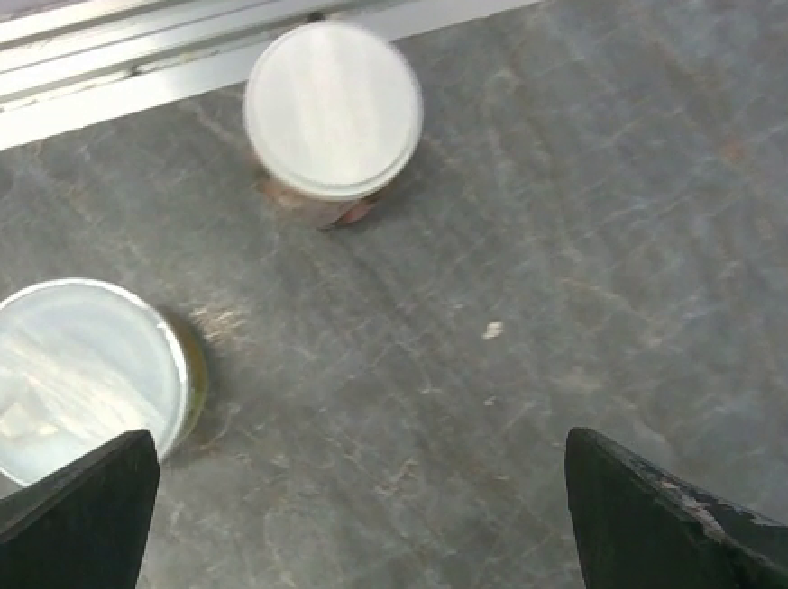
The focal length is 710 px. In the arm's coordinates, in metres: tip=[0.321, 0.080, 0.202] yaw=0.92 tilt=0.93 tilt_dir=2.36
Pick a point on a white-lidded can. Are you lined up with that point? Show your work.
White-lidded can: pixel (334, 110)
Where the gripper would land if lowered straight down: (292, 414)
Gap right in the picture ≈ 0.009 m
Gap up in the picture ≈ 0.115 m
Picture right, in the arm's axes = (cos(yaw), sin(yaw)) = (cos(0.92), sin(0.92)) = (0.606, 0.796)
Picture up, in the arm's axes = (-sin(yaw), cos(yaw)) = (-0.796, 0.606)
Move = gap right * picture right + gap up * picture up = 0.009 * (0.606, 0.796) + 0.115 * (-0.796, 0.606) = (-0.086, 0.077) m
Target = tip + move = (0.321, 0.080) + (-0.086, 0.077) = (0.235, 0.157) m
Length of the move = sqrt((-0.086)^2 + 0.077^2) = 0.115 m
Lined up (within 0.02 m)? 0.115 >= 0.02, so no
